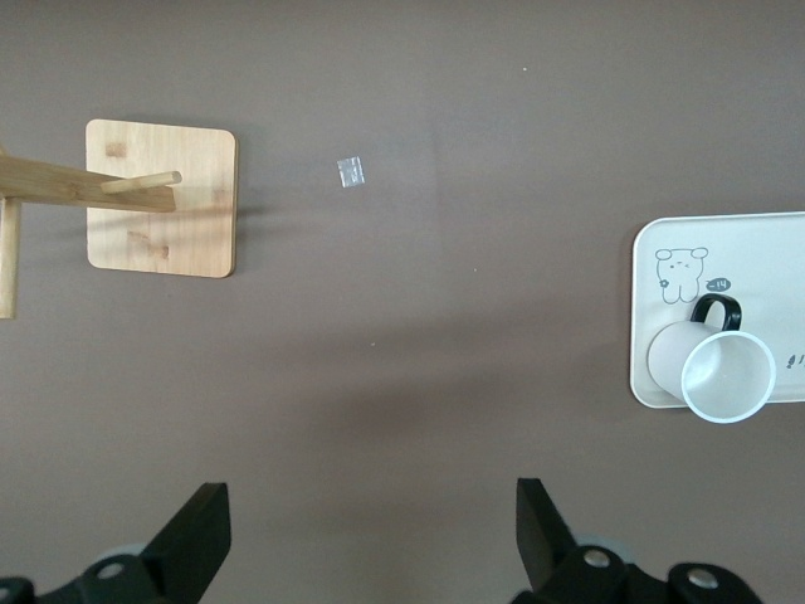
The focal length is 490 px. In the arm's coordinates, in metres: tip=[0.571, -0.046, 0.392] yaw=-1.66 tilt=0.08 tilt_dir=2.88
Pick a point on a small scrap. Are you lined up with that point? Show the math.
Small scrap: pixel (351, 173)
Going straight down, the gripper lands at: (402, 304)
Gap right in the picture ≈ -0.054 m
Gap up in the picture ≈ 0.146 m
Picture right, in the arm's axes = (cos(yaw), sin(yaw)) = (cos(-1.66), sin(-1.66)) = (-0.089, -0.996)
Picture up, in the arm's axes = (-sin(yaw), cos(yaw)) = (0.996, -0.089)
Move = gap right · picture right + gap up · picture up = -0.054 · (-0.089, -0.996) + 0.146 · (0.996, -0.089) = (0.150, 0.041) m
New position = tip + move = (0.571, -0.046) + (0.150, 0.041) = (0.721, -0.005) m
Distance to move = √(0.150² + 0.041²) = 0.156 m
Lined up (within 0.02 m)? 0.156 ≥ 0.02, so no
